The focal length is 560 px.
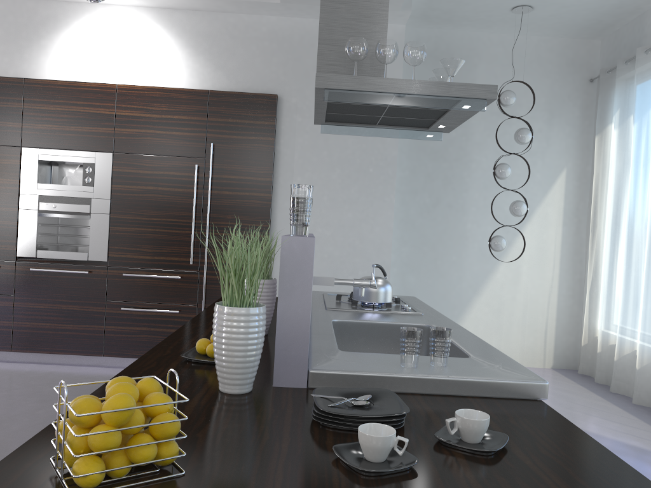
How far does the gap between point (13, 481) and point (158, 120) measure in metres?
4.33

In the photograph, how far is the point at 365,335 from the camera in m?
2.68

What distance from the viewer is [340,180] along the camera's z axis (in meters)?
5.05

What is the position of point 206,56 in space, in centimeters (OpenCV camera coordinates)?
(-105, -166, 499)

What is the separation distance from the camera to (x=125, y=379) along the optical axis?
112 centimetres

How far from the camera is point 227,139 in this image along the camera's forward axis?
4955mm

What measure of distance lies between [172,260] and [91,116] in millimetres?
1441

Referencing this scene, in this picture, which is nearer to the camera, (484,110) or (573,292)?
(484,110)

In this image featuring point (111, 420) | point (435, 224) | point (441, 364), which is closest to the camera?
point (111, 420)

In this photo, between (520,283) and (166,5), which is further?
(520,283)

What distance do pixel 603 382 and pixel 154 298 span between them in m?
4.25

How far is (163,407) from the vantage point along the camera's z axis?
3.49ft

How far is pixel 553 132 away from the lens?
5.96 metres

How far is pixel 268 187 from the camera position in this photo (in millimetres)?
4973

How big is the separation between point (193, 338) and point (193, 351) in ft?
0.98

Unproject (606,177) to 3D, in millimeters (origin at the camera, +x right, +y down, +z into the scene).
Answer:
(2773, -655, 5558)

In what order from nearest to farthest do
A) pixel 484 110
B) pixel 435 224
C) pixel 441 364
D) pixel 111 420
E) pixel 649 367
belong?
pixel 111 420 → pixel 441 364 → pixel 484 110 → pixel 649 367 → pixel 435 224

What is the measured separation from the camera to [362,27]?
10.1 ft

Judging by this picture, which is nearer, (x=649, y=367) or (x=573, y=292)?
(x=649, y=367)

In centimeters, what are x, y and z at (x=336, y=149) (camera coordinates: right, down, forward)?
(10, -85, 504)

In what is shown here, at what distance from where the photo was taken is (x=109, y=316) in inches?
196

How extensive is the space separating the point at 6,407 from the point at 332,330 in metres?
2.74

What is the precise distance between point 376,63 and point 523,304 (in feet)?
12.5
